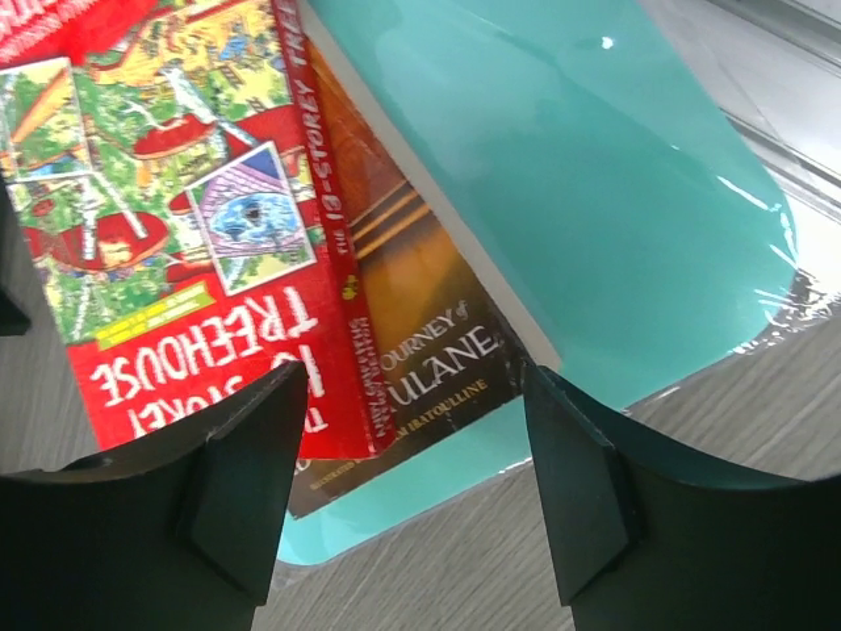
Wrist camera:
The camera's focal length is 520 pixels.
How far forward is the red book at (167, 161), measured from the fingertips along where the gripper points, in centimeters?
Estimated 6.2 cm.

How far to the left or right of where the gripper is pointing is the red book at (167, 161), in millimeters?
Probably 80 mm to the left.

